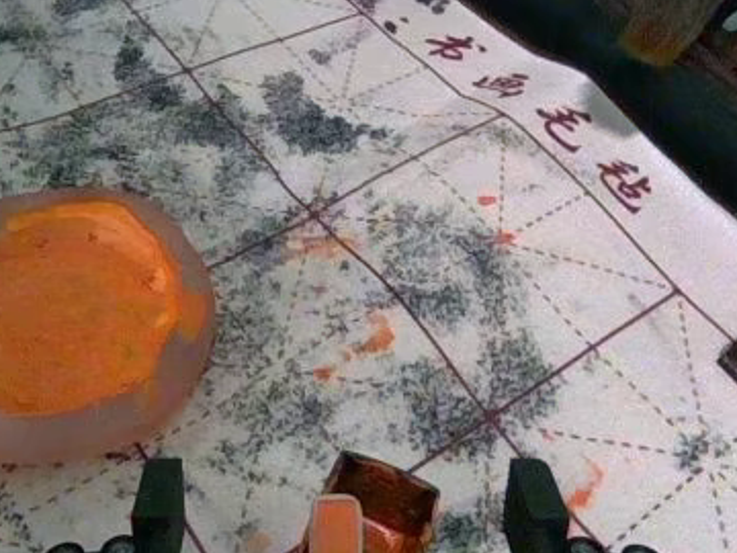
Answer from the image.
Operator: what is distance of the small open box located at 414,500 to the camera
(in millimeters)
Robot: 204
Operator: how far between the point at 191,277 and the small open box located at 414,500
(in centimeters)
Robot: 9.9
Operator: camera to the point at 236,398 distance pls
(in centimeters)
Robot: 25.5
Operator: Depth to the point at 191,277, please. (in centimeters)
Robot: 25.2
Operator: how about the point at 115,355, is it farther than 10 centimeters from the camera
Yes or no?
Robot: Yes
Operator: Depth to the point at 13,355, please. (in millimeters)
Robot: 227
